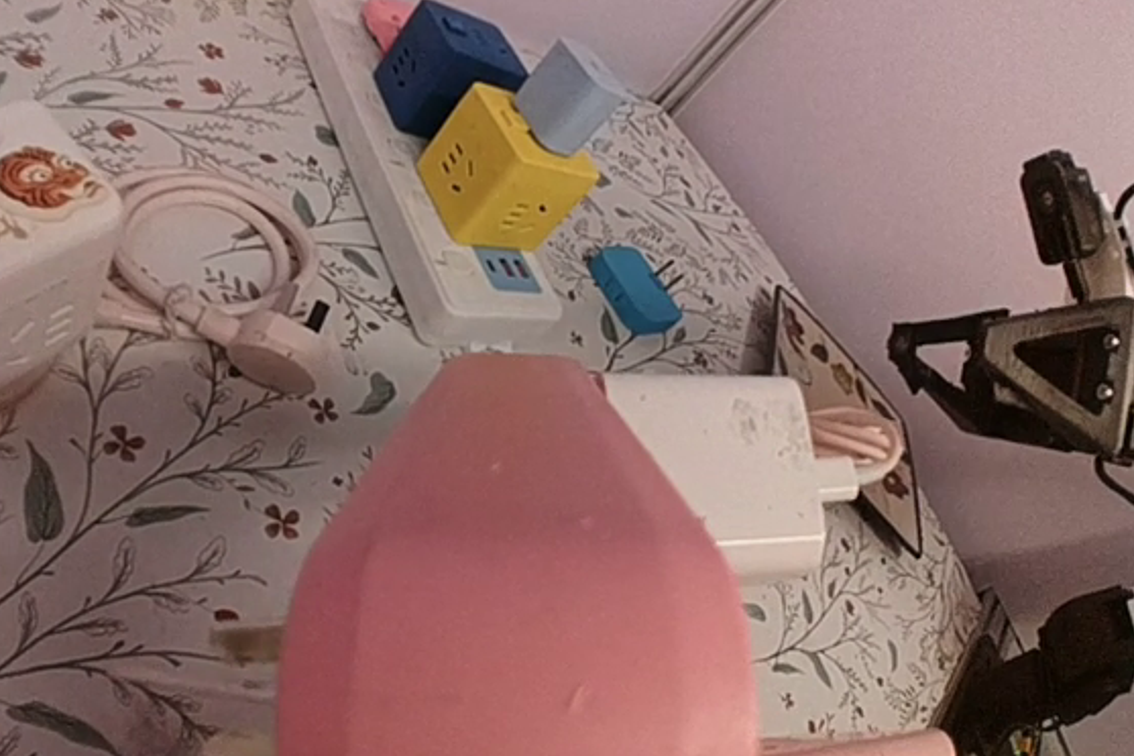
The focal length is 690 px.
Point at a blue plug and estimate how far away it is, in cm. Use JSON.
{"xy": [636, 288], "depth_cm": 45.3}
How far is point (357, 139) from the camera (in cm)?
36.0
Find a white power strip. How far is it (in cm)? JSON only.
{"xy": [371, 162], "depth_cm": 34.9}
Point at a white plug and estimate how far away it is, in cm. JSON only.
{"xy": [727, 467], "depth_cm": 12.4}
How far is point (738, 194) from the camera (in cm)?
83.0
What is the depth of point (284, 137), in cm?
35.5
